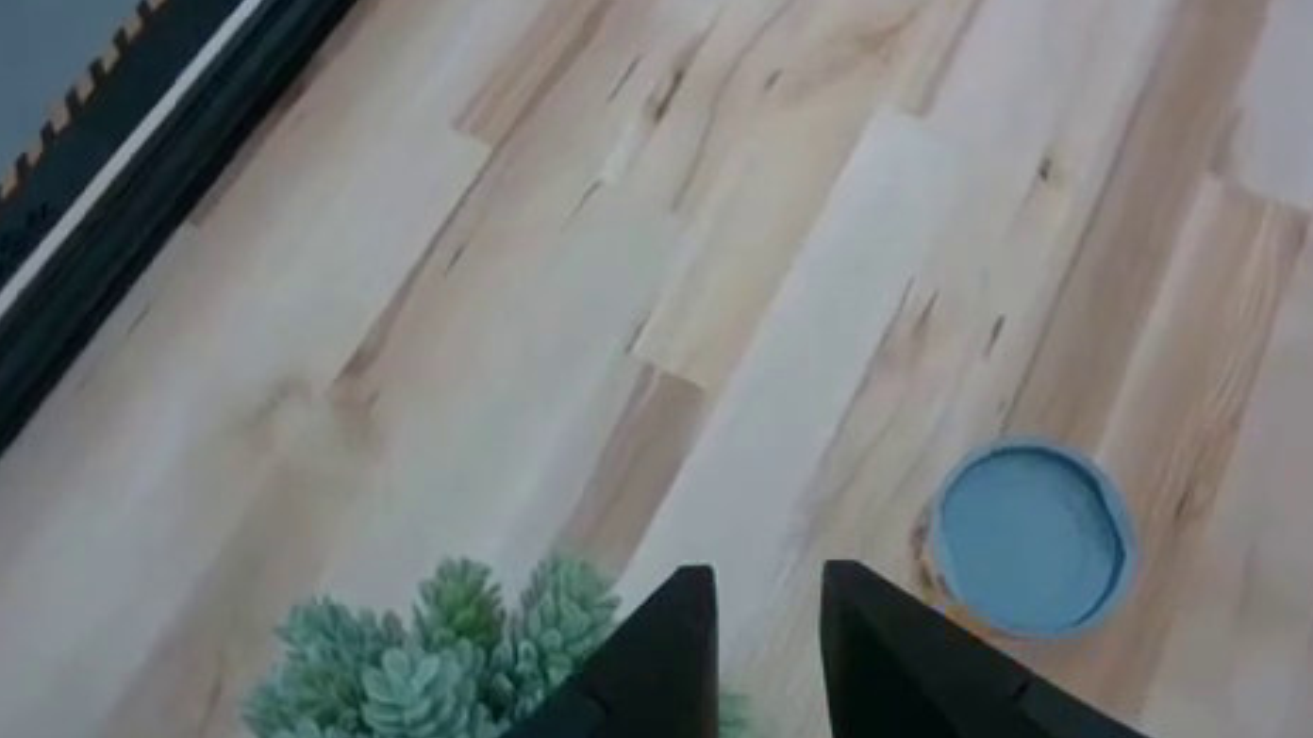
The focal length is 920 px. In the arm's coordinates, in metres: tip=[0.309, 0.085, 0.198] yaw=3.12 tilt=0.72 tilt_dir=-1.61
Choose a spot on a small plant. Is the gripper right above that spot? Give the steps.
Small plant: pixel (462, 668)
Going straight down, the gripper lands at: (712, 733)
Offset right in the picture ≈ -0.056 m
Offset up in the picture ≈ 0.005 m
Picture right, in the arm's axes = (cos(yaw), sin(yaw)) = (cos(3.12), sin(3.12)) = (-1.000, 0.022)
Picture up, in the arm's axes = (-sin(yaw), cos(yaw)) = (-0.022, -1.000)
Move = offset right × picture right + offset up × picture up = -0.056 × (-1.000, 0.022) + 0.005 × (-0.022, -1.000) = (0.056, -0.006) m
Goal = tip + move = (0.309, 0.085) + (0.056, -0.006) = (0.365, 0.079) m
Distance to move = √(0.056² + (-0.006)²) = 0.056 m
Lined up (within 0.02 m)? 0.056 ≥ 0.02, so no
